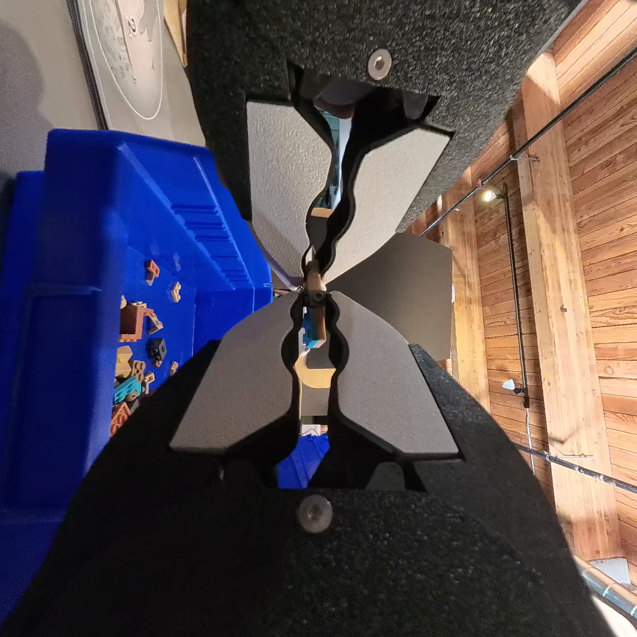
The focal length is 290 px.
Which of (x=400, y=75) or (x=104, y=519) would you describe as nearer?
(x=104, y=519)

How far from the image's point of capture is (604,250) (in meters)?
2.27

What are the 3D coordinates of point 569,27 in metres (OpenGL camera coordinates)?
(2.243, 2.604, -2.551)

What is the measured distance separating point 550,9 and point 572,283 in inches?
122.01

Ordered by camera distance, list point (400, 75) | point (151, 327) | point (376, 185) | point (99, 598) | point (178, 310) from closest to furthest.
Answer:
point (99, 598)
point (400, 75)
point (376, 185)
point (151, 327)
point (178, 310)

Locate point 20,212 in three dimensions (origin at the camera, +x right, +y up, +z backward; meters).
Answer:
(-0.126, 0.045, -0.119)

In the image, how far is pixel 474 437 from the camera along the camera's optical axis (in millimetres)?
68

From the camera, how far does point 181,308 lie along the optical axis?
0.32 m

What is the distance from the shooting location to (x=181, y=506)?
50mm

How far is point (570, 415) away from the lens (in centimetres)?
223.7

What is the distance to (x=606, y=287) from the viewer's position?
2.25 metres

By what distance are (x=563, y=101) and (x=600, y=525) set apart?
138.49 inches

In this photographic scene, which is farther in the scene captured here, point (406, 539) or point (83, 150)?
point (83, 150)

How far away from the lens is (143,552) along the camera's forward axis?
1.77 inches

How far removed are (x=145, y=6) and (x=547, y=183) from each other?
3.25m

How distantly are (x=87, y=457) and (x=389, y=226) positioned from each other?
141 millimetres

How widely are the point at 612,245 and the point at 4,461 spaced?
3.21m

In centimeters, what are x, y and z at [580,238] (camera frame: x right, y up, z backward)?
(220.9, 68.3, -244.6)

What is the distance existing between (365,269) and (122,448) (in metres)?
0.55

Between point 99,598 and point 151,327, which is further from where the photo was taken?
point 151,327

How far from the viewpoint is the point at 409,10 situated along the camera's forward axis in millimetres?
63

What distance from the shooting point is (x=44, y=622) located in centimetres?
3.9

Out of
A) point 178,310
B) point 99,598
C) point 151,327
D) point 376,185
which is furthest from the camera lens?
point 178,310
